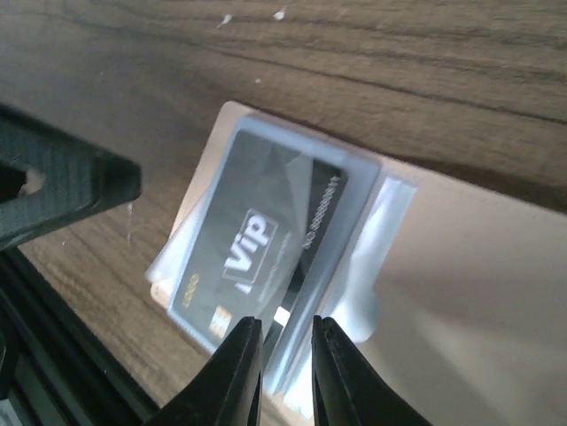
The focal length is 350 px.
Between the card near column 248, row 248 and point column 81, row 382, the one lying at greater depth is point column 81, row 382.
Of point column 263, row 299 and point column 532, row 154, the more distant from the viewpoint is point column 263, row 299.
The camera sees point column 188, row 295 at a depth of 15.2 cm.
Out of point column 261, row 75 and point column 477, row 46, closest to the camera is point column 477, row 46.
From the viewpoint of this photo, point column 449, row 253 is 11.0 cm away.
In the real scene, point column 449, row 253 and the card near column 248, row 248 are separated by 7.2 cm, point to point.
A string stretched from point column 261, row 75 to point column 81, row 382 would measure 21.9 cm.
